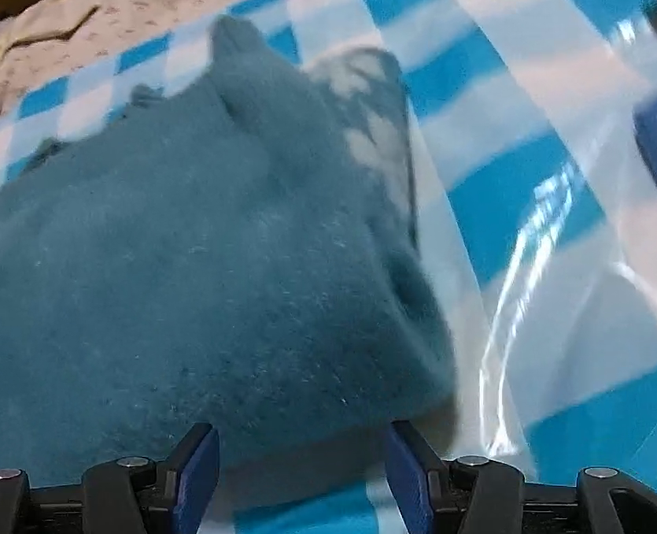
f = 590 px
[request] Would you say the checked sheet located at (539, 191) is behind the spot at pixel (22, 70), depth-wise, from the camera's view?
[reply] No
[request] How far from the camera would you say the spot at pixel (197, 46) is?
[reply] 42.9 centimetres
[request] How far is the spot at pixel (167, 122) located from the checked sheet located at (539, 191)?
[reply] 19.2 centimetres
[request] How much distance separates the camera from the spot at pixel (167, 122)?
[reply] 29.9 centimetres
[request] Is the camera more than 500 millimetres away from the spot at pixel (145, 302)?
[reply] No
